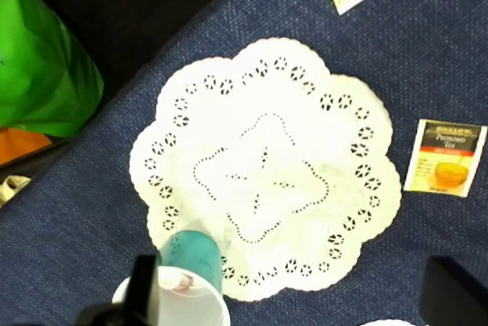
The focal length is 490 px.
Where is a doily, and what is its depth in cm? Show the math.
Position in the image: (262, 168)
Endpoints: (159, 95), (368, 239)
Span in pixels = √((368 − 159)² + (239 − 95)²) = 254 px
Real span ≈ 23.8 cm
Depth = focal length × real span / span in pixels = 490 × 23.8 / 254 = 45.9 cm
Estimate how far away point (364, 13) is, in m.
0.40
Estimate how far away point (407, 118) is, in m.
0.43
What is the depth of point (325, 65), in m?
0.42
